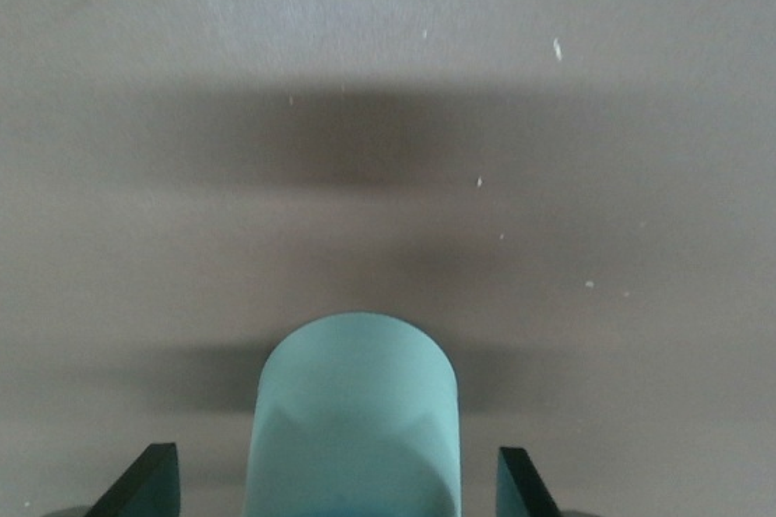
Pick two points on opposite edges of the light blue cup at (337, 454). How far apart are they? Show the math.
Physical size ≈ 6.1 cm
Endpoints: (250, 454), (459, 454)
Size in pixels = 459 - 250 = 209 px
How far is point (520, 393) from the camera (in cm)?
20.5
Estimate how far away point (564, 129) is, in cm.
16.9
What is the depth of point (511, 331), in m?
0.195
